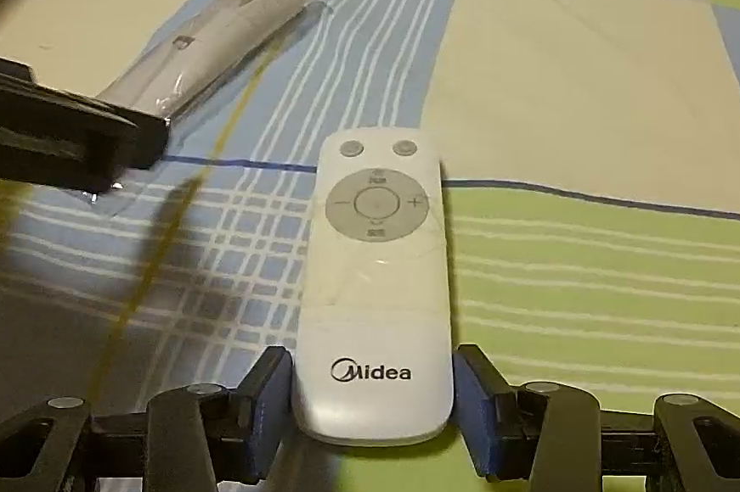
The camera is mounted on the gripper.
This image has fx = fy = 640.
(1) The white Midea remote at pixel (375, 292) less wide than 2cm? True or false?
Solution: false
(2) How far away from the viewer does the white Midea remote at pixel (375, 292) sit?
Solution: approximately 15cm
